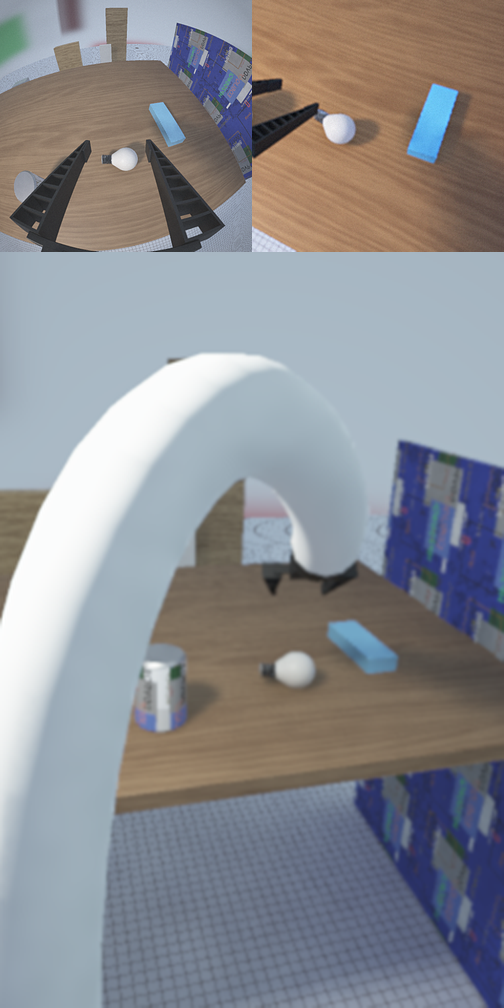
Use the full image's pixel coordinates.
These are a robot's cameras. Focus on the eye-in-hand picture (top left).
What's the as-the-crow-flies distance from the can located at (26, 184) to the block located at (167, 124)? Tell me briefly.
Around 16.2 inches, point to point.
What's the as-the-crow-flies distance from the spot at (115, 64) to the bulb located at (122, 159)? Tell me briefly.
Around 25.0 inches, point to point.
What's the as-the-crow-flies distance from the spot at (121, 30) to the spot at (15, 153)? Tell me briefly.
Around 85.8 inches, point to point.
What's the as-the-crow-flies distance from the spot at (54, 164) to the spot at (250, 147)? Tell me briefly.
Around 28.5 inches, point to point.
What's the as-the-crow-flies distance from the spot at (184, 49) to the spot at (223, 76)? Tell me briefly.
Around 13.1 inches, point to point.
